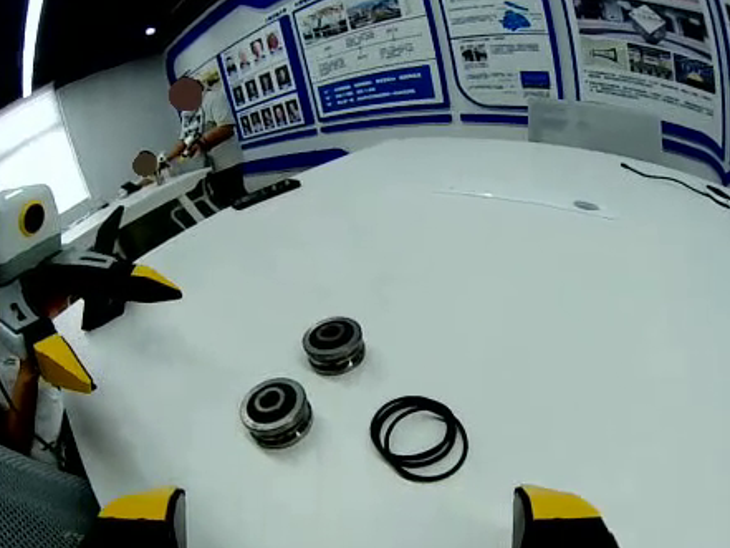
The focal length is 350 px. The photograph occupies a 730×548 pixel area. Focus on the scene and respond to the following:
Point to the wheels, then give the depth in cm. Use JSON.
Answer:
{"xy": [277, 413], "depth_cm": 17.6}

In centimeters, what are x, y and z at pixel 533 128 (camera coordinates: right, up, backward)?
(51.0, 46.1, -91.7)

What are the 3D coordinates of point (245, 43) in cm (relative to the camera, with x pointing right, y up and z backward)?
(-110.4, 231.5, -275.5)

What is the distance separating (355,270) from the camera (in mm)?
351

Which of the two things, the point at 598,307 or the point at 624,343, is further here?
the point at 598,307

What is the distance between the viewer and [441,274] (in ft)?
1.05

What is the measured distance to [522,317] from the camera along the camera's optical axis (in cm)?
24.5

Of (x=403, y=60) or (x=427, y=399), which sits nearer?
(x=427, y=399)

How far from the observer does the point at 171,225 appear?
6.661ft

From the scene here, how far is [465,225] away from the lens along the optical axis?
0.41m

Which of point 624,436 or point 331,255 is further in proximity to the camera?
point 331,255

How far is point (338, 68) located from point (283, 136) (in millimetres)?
964

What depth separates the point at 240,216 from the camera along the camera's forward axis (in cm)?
64.4

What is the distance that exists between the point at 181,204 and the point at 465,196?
194.2cm

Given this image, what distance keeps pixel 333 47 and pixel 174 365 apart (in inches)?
109.44

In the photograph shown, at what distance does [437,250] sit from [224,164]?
2268mm

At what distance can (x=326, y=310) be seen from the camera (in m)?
0.29

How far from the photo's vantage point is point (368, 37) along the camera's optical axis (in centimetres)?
212.3
